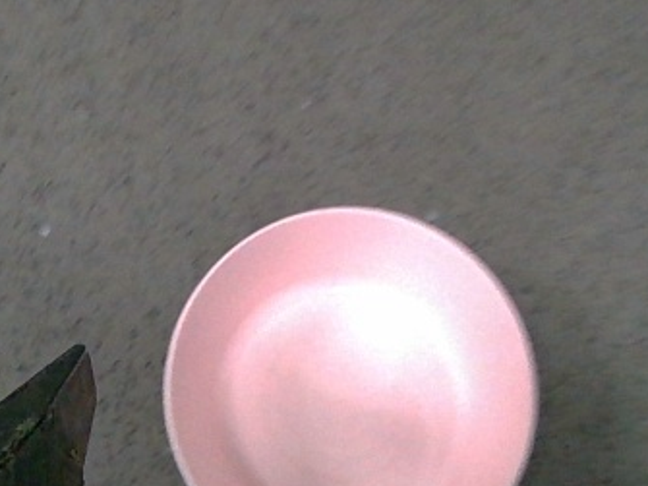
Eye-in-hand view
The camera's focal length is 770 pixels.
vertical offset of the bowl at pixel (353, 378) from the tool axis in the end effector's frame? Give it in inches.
down: 5.5
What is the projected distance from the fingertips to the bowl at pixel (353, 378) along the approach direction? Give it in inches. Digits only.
5.7
